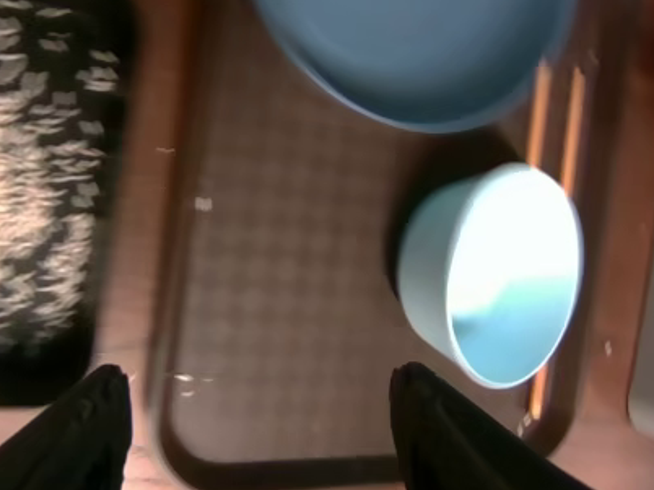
Query: Please check if the bowl @ <492, 251>'s width goes beyond 10 inches. (Y/N)
Result: N
